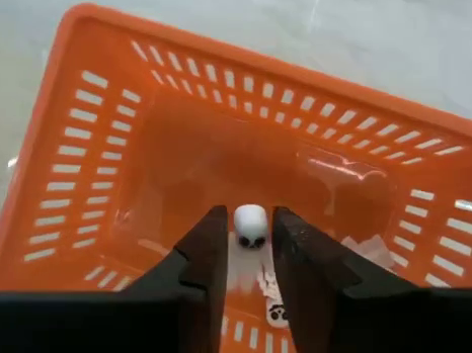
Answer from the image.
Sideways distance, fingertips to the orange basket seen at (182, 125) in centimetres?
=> 3.1cm to the left
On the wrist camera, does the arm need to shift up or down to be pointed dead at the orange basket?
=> up
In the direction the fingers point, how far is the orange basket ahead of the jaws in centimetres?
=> 6.0cm
